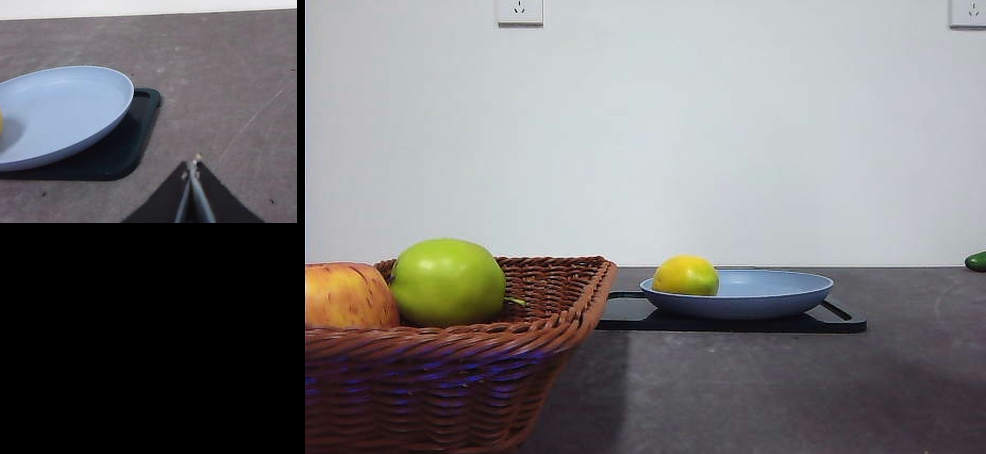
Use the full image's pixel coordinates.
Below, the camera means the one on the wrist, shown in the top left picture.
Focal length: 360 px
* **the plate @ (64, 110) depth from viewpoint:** 44.0 cm
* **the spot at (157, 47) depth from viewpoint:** 61.0 cm
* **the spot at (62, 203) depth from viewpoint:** 32.8 cm
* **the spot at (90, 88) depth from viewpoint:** 47.1 cm
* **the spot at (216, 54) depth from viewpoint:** 56.1 cm
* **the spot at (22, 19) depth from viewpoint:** 83.1 cm
